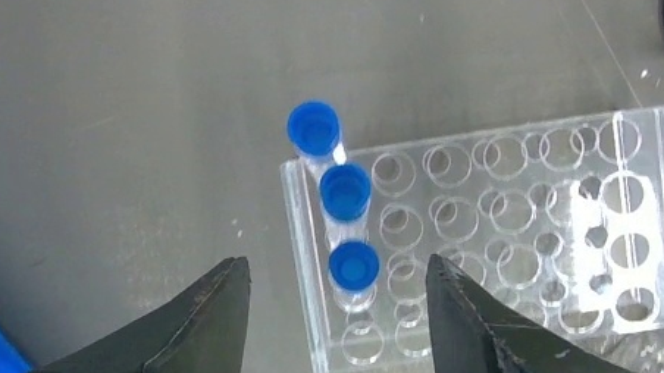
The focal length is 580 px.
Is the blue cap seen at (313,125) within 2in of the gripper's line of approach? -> yep
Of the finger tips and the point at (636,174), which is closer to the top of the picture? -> The point at (636,174).
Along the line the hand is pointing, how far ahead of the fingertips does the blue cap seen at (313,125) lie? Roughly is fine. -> Roughly 2cm.
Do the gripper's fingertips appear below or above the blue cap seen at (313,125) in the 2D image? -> Below.
